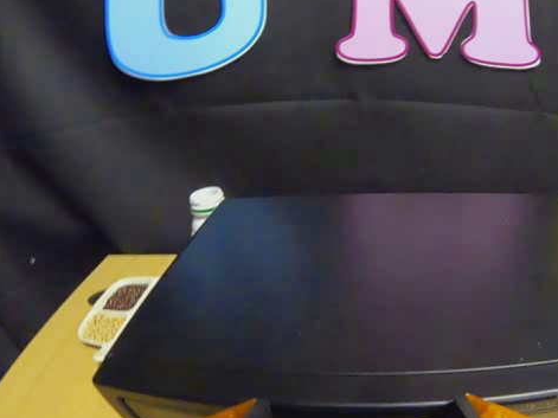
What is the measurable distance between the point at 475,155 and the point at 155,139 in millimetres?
594

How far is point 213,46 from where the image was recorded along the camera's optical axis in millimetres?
616

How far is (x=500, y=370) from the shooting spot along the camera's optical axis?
12.9 cm

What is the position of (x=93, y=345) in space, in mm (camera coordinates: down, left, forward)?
(181, 244, 421)

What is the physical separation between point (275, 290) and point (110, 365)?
0.335 feet

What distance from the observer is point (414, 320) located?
0.556 feet

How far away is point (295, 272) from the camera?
222 mm

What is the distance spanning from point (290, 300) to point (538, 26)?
70.2cm

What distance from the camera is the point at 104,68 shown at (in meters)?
0.650

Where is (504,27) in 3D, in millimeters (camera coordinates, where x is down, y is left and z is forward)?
(-384, -364, 529)

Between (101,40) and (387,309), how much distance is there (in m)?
0.742

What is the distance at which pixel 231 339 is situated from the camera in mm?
177

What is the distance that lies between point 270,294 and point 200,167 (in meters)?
0.553

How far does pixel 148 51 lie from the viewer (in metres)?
0.628

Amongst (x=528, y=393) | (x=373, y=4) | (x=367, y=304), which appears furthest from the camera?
(x=373, y=4)

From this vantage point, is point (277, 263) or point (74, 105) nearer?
point (277, 263)

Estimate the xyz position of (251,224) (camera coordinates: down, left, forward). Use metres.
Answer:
(0.013, 0.021, 0.291)

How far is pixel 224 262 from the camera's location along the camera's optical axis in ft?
0.807

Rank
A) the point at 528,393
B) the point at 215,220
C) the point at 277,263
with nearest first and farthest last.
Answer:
the point at 528,393, the point at 277,263, the point at 215,220

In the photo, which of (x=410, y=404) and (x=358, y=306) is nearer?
(x=410, y=404)

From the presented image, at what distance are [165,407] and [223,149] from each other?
1.956ft

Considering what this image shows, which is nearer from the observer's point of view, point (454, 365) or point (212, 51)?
point (454, 365)

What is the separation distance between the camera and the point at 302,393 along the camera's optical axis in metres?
0.140
